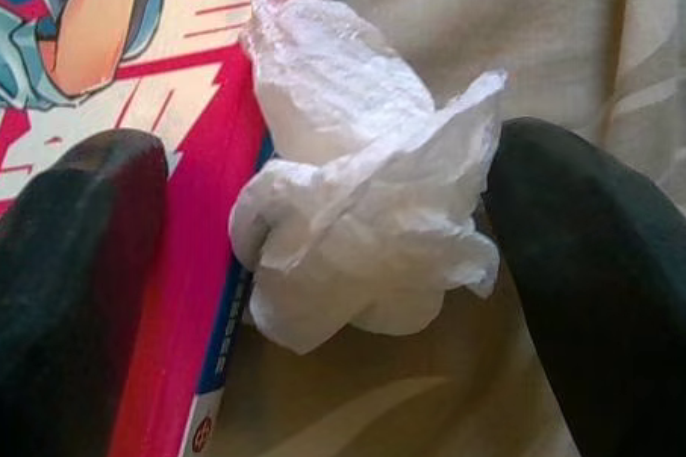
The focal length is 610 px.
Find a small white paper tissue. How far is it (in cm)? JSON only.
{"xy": [355, 230], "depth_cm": 8.1}
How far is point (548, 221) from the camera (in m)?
0.080
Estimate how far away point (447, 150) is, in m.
0.082
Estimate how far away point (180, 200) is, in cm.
10.3
